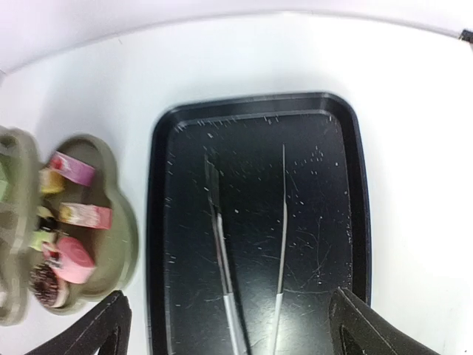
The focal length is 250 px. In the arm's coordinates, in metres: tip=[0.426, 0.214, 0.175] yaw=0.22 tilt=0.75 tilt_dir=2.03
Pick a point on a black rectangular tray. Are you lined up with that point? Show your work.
Black rectangular tray: at (159, 222)
Where the gripper would land if lowered vertically: (265, 267)
Error right in the picture ≈ -0.120 m
Error up in the picture ≈ 0.050 m
Picture right, in the arm's axes = (cos(yaw), sin(yaw)) = (cos(0.22), sin(0.22)) = (0.976, 0.218)
Picture up, in the arm's axes = (-sin(yaw), cos(yaw)) = (-0.218, 0.976)
Move = error right * picture right + error up * picture up = -0.120 * (0.976, 0.218) + 0.050 * (-0.218, 0.976) = (-0.128, 0.023) m
New position = tip + move = (0.426, 0.214) + (-0.128, 0.023) = (0.298, 0.237) m
Length of the move = sqrt((-0.128)^2 + 0.023^2) = 0.130 m
Lined up (within 0.02 m)? 0.130 >= 0.02, so no
